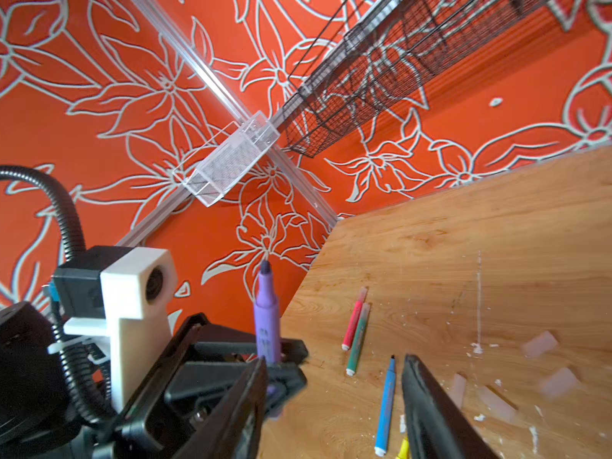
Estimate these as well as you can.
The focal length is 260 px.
In a top-to-bottom list of what's in the photo, would the blue pen at pixel [386, 412] be placed ahead of the purple pen at pixel [266, 300]?
no

Splitting the picture with one vertical line so the blue pen at pixel [386, 412] and the purple pen at pixel [266, 300] land on different sides, which side gets the purple pen at pixel [266, 300]: left or right?
left

Flicking between left and right images of a stereo camera here, which would appear to jump less: the blue pen at pixel [386, 412] or the purple pen at pixel [266, 300]?
the blue pen

